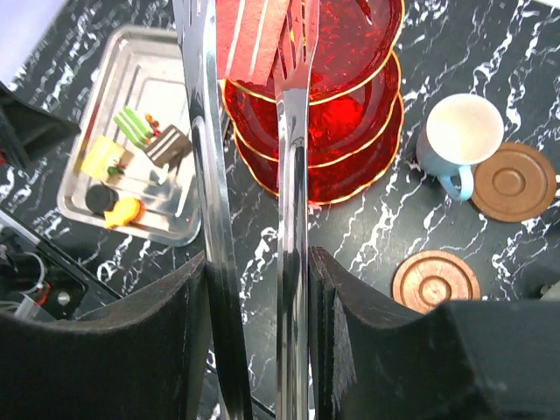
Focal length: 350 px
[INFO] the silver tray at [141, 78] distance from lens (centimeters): 58.8
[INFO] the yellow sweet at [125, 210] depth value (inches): 21.0
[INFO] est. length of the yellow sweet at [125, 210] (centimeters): 6.4
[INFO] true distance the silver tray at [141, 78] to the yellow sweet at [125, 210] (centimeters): 23.4
